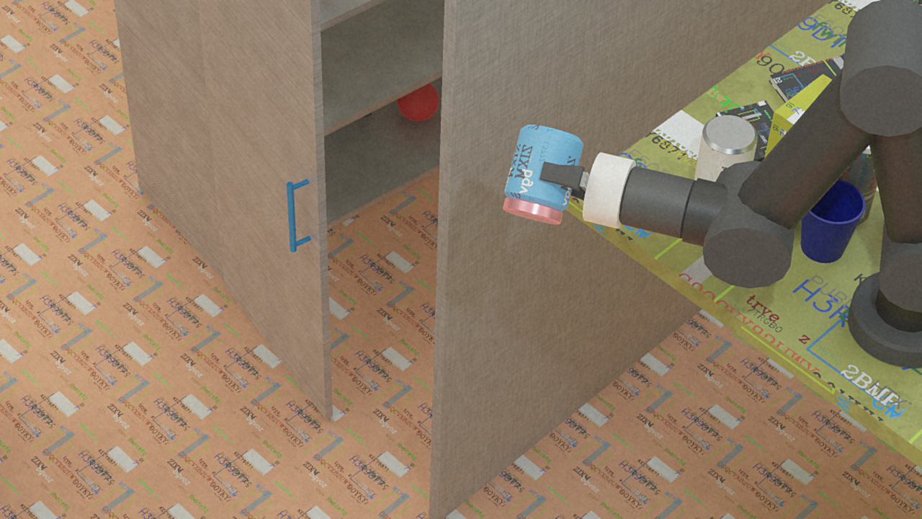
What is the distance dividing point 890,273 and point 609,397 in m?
1.26

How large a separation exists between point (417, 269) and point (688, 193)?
4.705 ft

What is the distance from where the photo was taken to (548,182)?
2.19m

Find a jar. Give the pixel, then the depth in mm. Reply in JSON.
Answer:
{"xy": [529, 169], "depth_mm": 2194}

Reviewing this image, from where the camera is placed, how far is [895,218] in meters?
2.12

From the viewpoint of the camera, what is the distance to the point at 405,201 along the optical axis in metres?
3.67

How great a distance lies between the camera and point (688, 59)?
9.515ft

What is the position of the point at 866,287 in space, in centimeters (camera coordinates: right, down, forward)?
(47.5, 3.3, 228.1)

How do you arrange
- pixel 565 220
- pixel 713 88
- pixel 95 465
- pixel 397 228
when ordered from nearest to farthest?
pixel 713 88 → pixel 565 220 → pixel 95 465 → pixel 397 228

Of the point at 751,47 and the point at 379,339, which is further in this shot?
the point at 379,339

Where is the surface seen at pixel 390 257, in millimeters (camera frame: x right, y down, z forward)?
(-129, -3, 3569)

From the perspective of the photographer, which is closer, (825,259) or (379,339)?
(825,259)

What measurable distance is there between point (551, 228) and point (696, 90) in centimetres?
32.5

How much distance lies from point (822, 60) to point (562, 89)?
0.35 metres

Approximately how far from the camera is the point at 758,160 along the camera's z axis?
2431mm

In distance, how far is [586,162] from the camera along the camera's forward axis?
2846 millimetres

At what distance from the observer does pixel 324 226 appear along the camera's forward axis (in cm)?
296.3

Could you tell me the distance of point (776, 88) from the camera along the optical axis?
2.55 m
